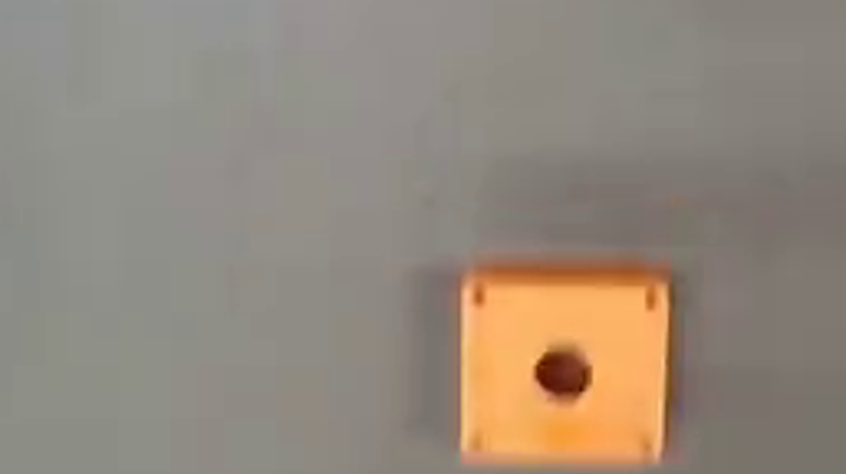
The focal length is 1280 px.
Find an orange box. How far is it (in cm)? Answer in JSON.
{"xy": [564, 347], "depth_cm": 48.5}
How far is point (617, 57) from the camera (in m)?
0.495
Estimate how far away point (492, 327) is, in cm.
48.0
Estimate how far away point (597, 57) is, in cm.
49.5
